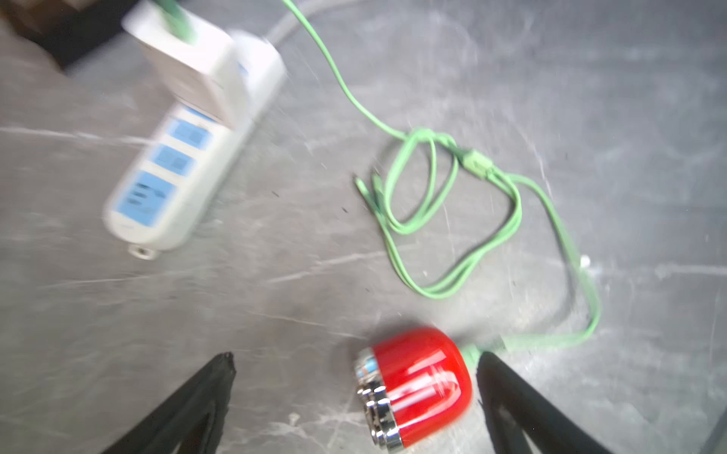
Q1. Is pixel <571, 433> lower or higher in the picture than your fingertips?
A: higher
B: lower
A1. B

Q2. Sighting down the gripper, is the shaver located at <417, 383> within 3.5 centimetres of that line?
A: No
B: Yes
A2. A

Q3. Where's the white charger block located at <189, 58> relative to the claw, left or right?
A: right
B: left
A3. B

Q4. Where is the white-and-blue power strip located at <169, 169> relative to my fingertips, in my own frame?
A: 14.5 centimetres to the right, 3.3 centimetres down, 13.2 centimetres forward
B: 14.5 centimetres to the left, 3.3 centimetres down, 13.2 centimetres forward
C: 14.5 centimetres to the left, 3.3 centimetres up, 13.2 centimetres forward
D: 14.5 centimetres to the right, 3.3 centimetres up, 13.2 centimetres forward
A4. C

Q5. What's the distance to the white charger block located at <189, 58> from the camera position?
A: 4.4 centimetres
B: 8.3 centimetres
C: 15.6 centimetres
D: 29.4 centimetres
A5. C

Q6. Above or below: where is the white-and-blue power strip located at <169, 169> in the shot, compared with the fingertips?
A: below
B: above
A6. B

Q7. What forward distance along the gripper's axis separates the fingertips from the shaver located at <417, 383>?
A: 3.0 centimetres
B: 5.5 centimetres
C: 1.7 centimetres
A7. A

